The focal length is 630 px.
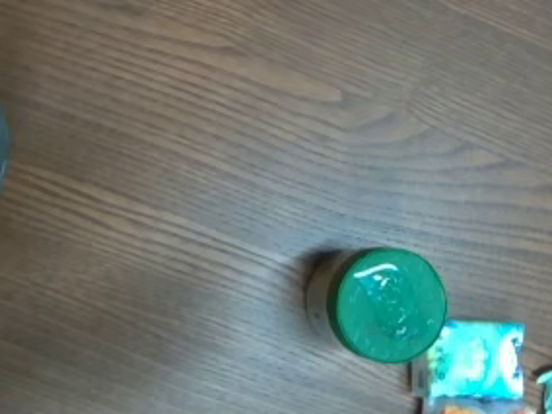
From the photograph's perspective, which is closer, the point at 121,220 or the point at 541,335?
the point at 121,220

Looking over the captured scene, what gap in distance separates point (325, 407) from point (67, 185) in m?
0.227

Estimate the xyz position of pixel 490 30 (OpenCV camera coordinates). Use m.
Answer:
(0.157, -0.129, 0.469)

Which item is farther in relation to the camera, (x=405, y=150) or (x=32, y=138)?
(x=405, y=150)

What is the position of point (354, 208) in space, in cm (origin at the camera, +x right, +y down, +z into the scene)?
(5.5, 0.2, 44.0)

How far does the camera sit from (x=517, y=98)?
0.467 metres

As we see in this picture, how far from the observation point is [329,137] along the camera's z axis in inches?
17.44

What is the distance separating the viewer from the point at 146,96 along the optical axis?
427 millimetres

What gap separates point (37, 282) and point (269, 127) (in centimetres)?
18.4

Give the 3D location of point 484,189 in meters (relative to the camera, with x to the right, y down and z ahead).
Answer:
(0.151, -0.012, 0.456)

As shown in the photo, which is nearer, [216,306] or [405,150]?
[216,306]

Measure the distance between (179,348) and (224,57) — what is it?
199 mm

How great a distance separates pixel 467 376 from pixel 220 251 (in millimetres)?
183

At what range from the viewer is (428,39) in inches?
18.16

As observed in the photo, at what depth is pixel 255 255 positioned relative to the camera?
1.399 feet

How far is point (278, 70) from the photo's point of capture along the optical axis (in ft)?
1.451

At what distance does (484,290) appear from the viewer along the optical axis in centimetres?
44.9

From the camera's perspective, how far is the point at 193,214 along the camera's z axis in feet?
1.388

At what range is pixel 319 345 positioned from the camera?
427mm

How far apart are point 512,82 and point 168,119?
25.1cm

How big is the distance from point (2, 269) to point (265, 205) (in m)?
0.175
